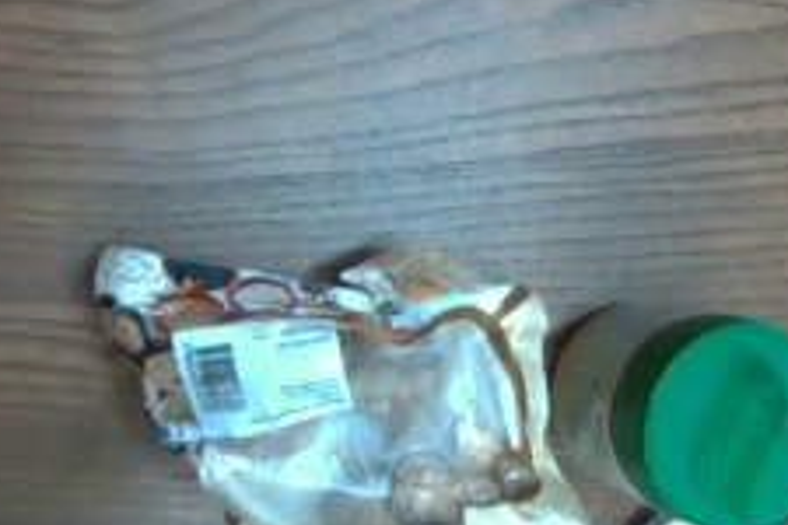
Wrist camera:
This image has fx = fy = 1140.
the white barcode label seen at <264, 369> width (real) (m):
0.03
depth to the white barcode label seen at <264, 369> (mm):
346
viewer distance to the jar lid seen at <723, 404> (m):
0.34
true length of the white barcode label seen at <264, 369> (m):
0.05
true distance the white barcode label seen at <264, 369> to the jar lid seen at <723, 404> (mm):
138
